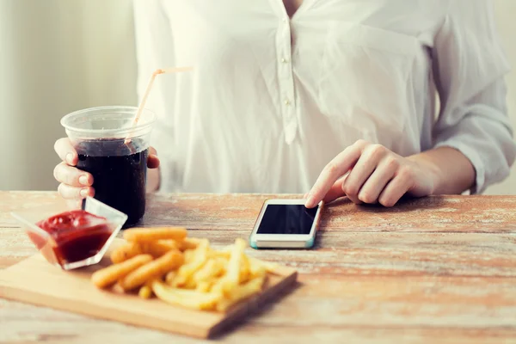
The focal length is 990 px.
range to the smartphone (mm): 908
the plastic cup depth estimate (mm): 912
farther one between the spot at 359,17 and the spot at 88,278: spot at 359,17
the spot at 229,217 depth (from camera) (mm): 967
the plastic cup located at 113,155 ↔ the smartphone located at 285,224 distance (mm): 170
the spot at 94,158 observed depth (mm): 918
